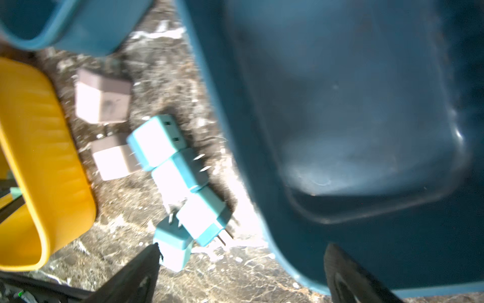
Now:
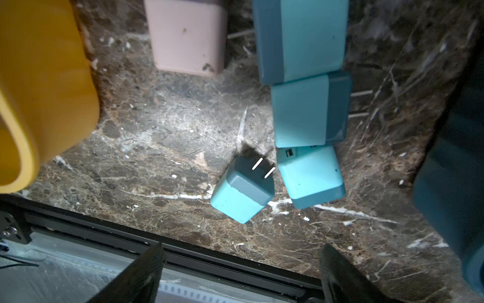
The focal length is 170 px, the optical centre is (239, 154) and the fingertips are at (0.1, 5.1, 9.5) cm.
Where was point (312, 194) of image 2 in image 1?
[204, 230]
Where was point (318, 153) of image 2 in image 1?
[191, 198]
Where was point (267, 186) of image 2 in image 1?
[179, 232]
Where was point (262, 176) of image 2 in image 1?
[177, 226]
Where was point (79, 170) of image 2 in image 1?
[92, 253]
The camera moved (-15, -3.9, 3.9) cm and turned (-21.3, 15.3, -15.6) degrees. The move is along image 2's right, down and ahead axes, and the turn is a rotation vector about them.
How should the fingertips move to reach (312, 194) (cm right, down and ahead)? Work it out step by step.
Match in image 1: (204, 230)
Lens distortion: small
With the camera's turn undone = (204, 230) rotated by (21.3, -15.3, 15.6) degrees = (146, 148)
Parallax in x = 146 - 312 = -166 px
Pixels from centre = 146 - 239 = -93 px
Depth = (focal length * move right - pixels from centre * move ahead) / parallax = (170 * (-15) - (-93) * 3.9) / (-166) = (-2550 - (-362.7)) / (-166) = -2187.3 / (-166) = 13.2 cm
Right of the camera ~ 5.7 cm
Down from the camera ~ 2.9 cm
Offset = (right, down, depth) - fingertips = (5.7, 2.9, 13.2) - (0.1, 5.1, 9.5) = (5.6, -2.2, 3.7) cm
Would the fingertips close on that exact spot? no
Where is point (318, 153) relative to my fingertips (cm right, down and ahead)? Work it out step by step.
Match in image 1: (191, 198)
Lens distortion: small
With the camera's turn undone = (191, 198) rotated by (21.3, -15.3, 15.6) degrees = (135, 113)
Parallax in x = 135 - 318 = -183 px
Pixels from centre = 135 - 239 = -104 px
Depth = (focal length * move right - pixels from centre * move ahead) / parallax = (170 * (-15) - (-104) * 3.9) / (-183) = (-2550 - (-405.6)) / (-183) = -2144.4 / (-183) = 11.7 cm
Right of the camera = (x - centre x) * depth / focal length = (318 - 239) * 11.7 / 170 = 5.4 cm
Down from the camera = (y - centre y) * depth / focal length = (153 - 154) * 11.7 / 170 = -0.1 cm
Offset = (right, down, depth) - fingertips = (5.4, -0.1, 11.7) - (0.1, 5.1, 9.5) = (5.3, -5.2, 2.2) cm
Would the fingertips close on that exact spot? no
